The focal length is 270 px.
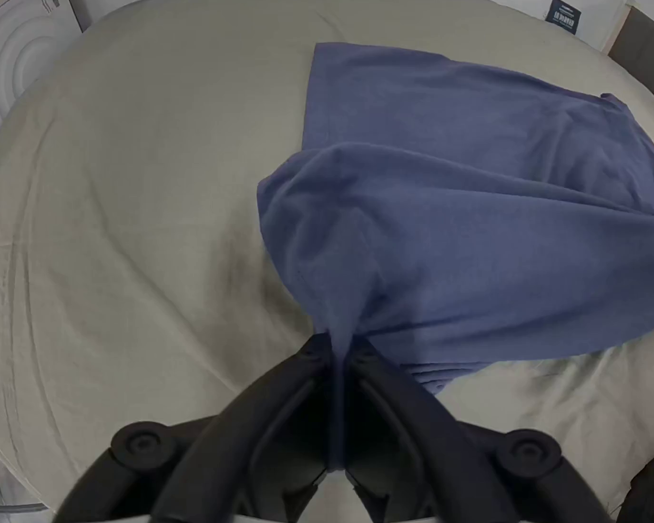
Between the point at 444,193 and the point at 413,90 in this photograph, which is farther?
the point at 413,90

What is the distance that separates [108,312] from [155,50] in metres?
0.391

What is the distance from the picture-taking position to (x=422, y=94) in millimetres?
201

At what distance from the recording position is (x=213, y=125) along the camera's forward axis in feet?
0.650

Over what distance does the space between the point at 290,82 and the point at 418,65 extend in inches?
5.16

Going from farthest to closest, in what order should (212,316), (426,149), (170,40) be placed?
(170,40)
(426,149)
(212,316)

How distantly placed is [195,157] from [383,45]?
257mm

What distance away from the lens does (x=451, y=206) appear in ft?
0.515

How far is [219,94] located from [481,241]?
0.260 meters

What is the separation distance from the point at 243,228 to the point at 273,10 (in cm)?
42.5

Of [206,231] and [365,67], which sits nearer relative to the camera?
[206,231]

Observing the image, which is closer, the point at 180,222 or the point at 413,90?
the point at 180,222

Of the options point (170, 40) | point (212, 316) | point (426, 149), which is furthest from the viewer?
point (170, 40)

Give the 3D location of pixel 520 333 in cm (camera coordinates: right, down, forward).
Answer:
(12.7, 5.2, 14.7)

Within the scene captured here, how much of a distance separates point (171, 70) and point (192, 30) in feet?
0.490

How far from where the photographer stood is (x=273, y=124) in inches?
7.71

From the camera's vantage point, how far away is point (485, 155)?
0.598 ft

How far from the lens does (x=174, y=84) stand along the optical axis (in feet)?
0.745

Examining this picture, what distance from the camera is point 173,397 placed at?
13.2cm

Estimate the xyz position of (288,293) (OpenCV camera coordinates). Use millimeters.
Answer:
(-22, 19, 153)

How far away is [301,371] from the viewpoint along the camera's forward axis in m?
0.087

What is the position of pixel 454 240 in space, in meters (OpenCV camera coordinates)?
(0.077, -0.011, 0.152)

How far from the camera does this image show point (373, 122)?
19.3 centimetres
